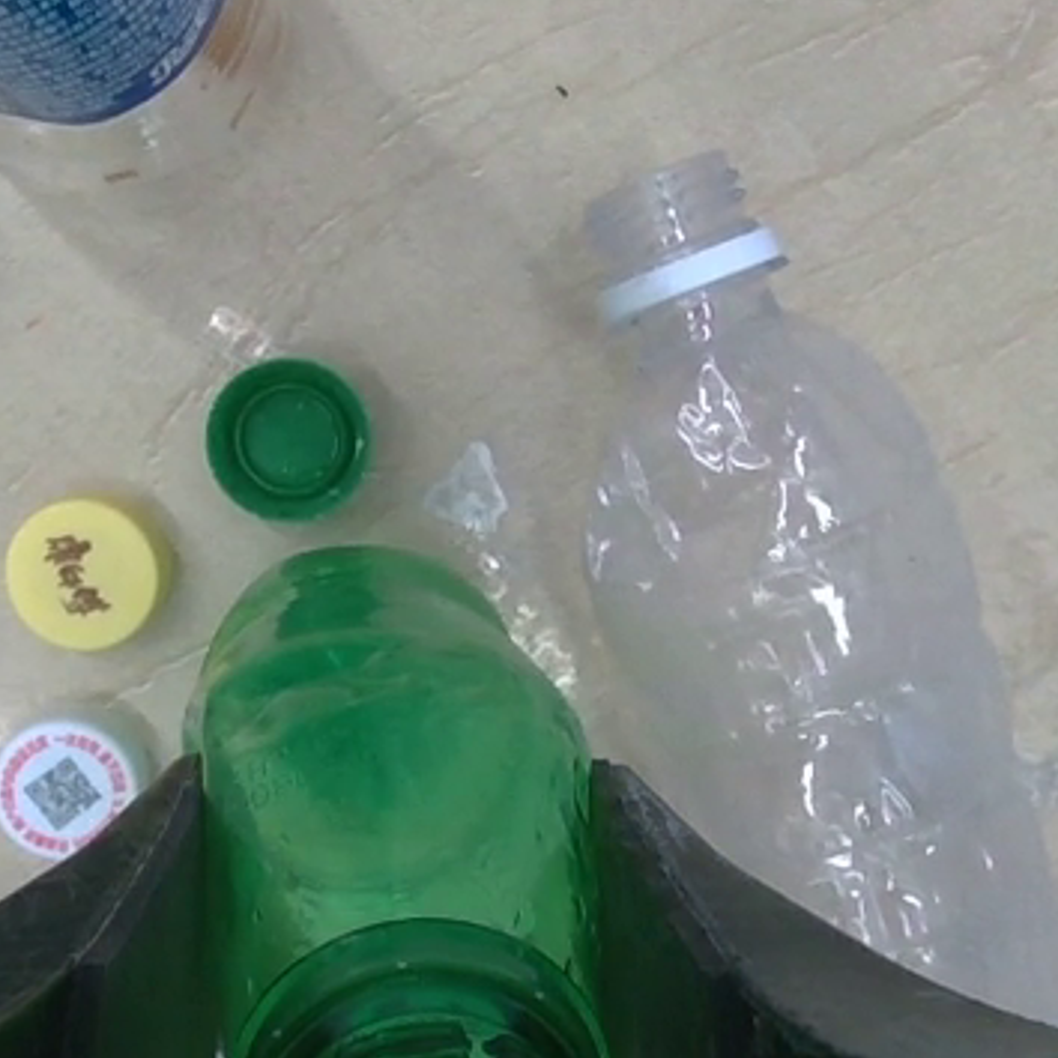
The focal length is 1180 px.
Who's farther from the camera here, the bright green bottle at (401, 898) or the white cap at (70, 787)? The white cap lies farther out.
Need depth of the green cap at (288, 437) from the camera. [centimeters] The green cap at (288, 437) sits about 22.3 cm away.
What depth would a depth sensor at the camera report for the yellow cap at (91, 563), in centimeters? Close to 22.0 cm.
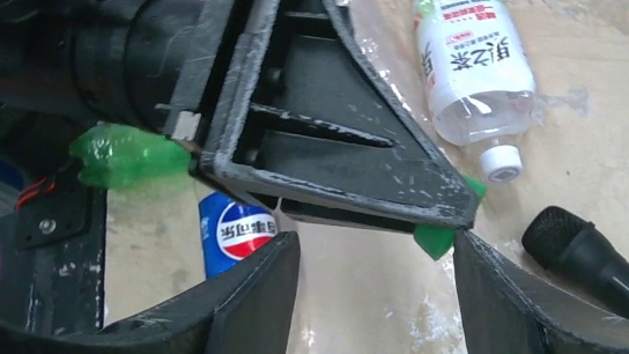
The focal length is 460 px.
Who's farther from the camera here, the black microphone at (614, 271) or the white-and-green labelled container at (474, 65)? The white-and-green labelled container lies farther out.
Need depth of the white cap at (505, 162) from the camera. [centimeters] The white cap at (505, 162) sits about 33.3 cm away.
